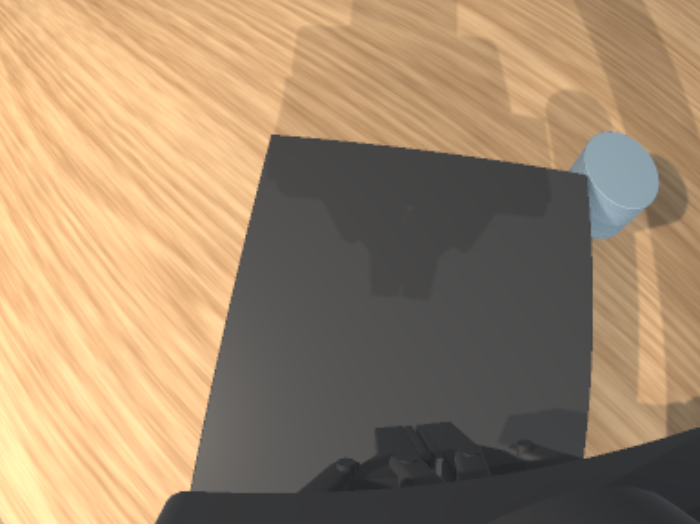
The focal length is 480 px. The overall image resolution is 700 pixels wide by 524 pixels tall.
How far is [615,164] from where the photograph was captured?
0.224 m

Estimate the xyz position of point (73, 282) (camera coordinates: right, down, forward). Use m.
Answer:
(-0.164, 0.014, 0.253)

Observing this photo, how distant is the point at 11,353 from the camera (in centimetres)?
23.8

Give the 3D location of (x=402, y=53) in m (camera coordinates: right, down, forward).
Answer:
(0.038, -0.140, 0.302)

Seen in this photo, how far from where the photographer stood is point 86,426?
224 millimetres

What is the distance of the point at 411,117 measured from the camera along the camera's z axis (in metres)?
0.283

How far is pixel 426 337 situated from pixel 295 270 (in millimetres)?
63

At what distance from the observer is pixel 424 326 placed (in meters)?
0.197

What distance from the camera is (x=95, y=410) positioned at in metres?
0.228

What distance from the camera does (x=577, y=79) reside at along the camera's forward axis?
293mm

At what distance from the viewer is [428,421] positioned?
0.603 feet

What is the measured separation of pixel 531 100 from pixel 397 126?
0.308 feet

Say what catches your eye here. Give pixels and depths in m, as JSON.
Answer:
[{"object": "cylinder", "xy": [615, 181], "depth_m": 0.221}, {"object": "box", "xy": [399, 310], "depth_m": 0.199}]
